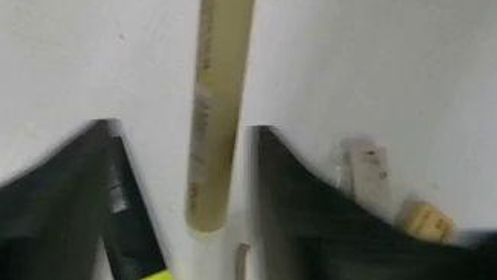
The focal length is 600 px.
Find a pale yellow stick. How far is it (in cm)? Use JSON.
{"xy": [216, 58], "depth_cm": 11.9}
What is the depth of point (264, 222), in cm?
11.5
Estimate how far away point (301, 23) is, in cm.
34.9
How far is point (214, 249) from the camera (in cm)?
31.3
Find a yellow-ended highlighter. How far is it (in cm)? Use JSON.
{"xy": [135, 265], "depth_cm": 29.1}
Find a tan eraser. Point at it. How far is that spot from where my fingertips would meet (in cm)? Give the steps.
Where the fingertips would meet: pixel (179, 135), depth ≈ 14.9 cm
Tan eraser: pixel (422, 222), depth ≈ 32.1 cm
Ahead = object depth - fingertip depth = 32.1 - 14.9 = 17.2 cm
Right of the fingertips ≈ 12.4 cm
Down from the fingertips ≈ 6.7 cm
Total distance = √(ahead² + right² + down²) = √(17.2² + 12.4² + 6.7²) = 22.2 cm
